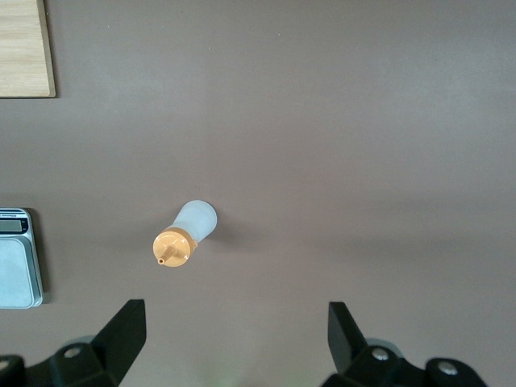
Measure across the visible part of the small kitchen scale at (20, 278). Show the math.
Real size ≈ 19.7 cm
Opposite edges: (21, 209), (21, 308)
Size in pixels = 308 - 209 = 99 px
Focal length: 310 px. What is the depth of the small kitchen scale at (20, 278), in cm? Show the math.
Distance from the camera = focal length * real size / size in pixels = 310 * 19.7 / 99 = 61.7 cm
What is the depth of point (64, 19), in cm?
52.2
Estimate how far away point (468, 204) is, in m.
0.55
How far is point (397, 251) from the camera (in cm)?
57.9
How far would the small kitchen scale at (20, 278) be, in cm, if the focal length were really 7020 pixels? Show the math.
Distance from the camera = focal length * real size / size in pixels = 7020 * 19.7 / 99 = 1396.9 cm
